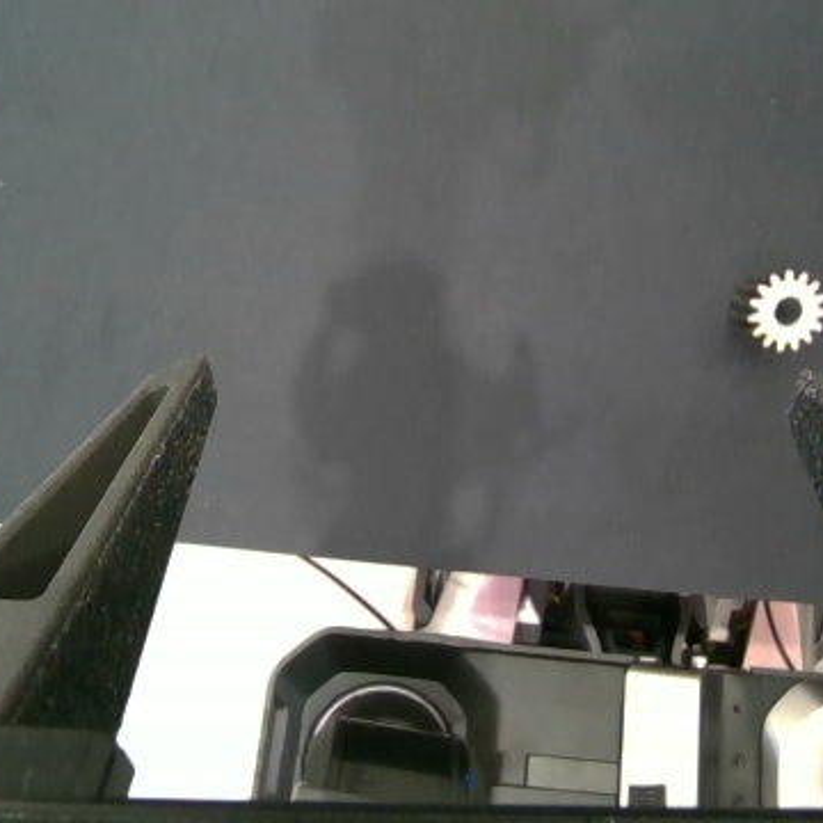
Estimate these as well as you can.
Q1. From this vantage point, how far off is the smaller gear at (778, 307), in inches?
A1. Roughly 15.5 in.

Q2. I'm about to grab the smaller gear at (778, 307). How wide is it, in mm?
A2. Roughly 42 mm.

